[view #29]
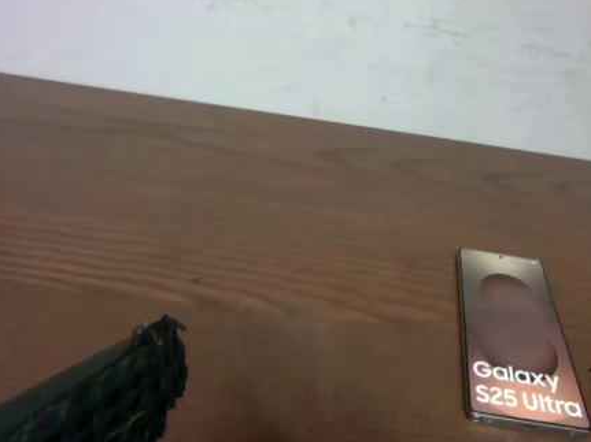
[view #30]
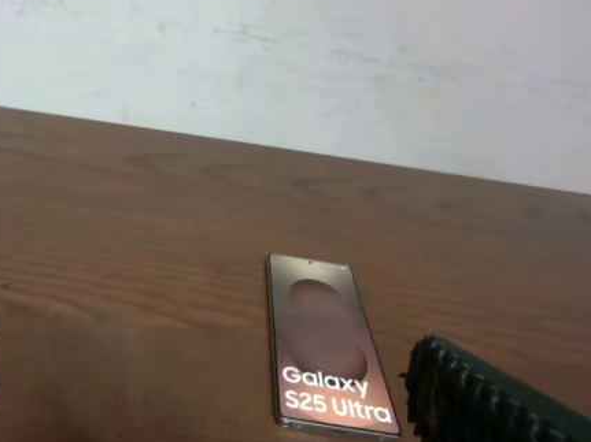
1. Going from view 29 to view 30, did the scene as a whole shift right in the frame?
no
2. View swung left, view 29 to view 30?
no
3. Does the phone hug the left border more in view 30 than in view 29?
yes
